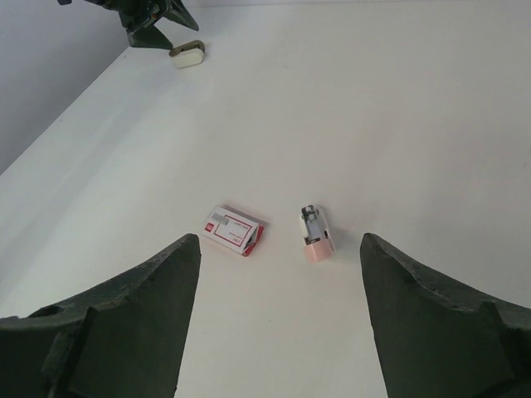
In reality, the box at (236, 231) is 4.0 cm wide.
